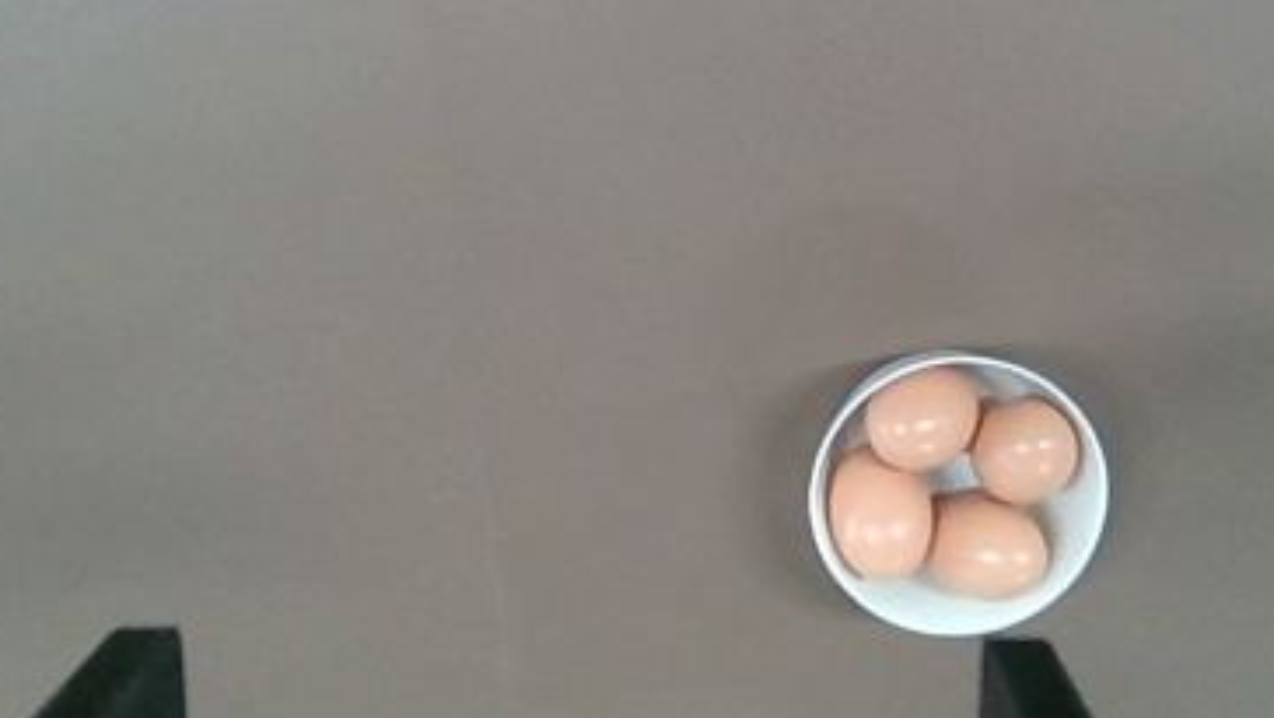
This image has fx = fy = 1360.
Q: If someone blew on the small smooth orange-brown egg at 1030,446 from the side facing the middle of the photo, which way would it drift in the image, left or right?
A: right
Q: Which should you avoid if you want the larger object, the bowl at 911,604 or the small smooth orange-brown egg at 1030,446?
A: the small smooth orange-brown egg
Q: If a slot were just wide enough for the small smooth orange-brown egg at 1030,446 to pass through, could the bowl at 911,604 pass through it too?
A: no
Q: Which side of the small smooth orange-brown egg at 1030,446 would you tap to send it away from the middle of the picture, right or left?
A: left
